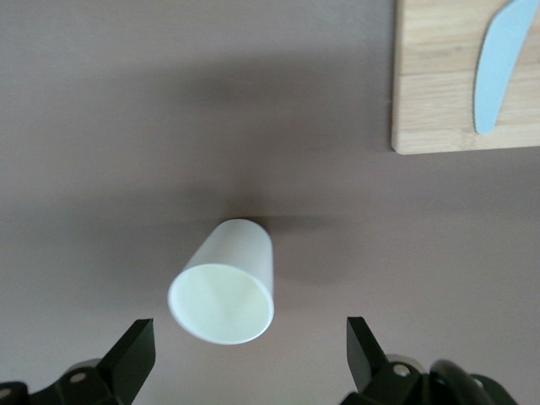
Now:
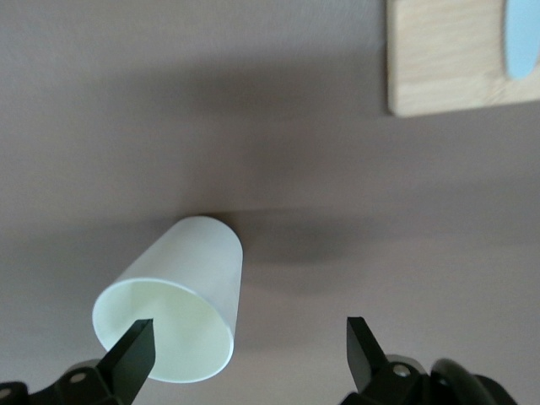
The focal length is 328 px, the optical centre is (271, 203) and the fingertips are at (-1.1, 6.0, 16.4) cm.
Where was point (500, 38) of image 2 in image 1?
[472, 106]
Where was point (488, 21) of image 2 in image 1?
[463, 95]
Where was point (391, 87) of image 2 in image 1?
[394, 132]
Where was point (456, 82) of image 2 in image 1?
[441, 133]
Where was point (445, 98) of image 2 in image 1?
[433, 143]
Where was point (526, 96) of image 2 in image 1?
[489, 146]
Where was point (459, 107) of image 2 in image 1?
[442, 150]
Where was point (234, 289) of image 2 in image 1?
[270, 277]
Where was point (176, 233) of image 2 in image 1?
[225, 232]
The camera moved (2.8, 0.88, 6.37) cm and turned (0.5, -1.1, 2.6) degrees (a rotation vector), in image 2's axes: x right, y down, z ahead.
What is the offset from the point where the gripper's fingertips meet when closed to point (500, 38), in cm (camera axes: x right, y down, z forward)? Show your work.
Match in image 1: (472, 106)
Lens distortion: small
Without the rotation = (472, 106) rotated by (-0.5, 1.1, -2.6) degrees = (476, 99)
Shift in y = 99 - 38 = 61 px
Pixels from centre = 99 - 203 = -104 px
Depth = (focal length * move down - pixels from centre * move ahead) / shift = (328 * 0.88 - (-104) * 6.37) / 61 = (288.64 - (-662.48)) / 61 = 951.12 / 61 = 15.6 cm
Right of the camera: about 11.0 cm
Down from the camera: about -8.0 cm
From the fingertips = (right, down, depth) - fingertips = (11.0, -8.0, 15.6) - (-1.1, 6.0, 16.4) = (12.1, -14.0, -0.8) cm
Between the fingers? no
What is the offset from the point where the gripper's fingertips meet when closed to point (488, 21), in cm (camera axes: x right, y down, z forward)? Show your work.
Match in image 1: (463, 95)
Lens distortion: small
Without the rotation = (463, 95) rotated by (-0.5, 1.1, -2.6) degrees = (466, 88)
Shift in y = 88 - 21 = 67 px
Pixels from centre = 88 - 203 = -115 px
Depth = (focal length * move down - pixels from centre * move ahead) / shift = (328 * 0.88 - (-115) * 6.37) / 67 = (288.64 - (-732.55)) / 67 = 1021.19 / 67 = 15.2 cm
Right of the camera: about 10.2 cm
Down from the camera: about -8.6 cm
From the fingertips = (right, down, depth) - fingertips = (10.2, -8.6, 15.2) - (-1.1, 6.0, 16.4) = (11.3, -14.6, -1.2) cm
Between the fingers? no
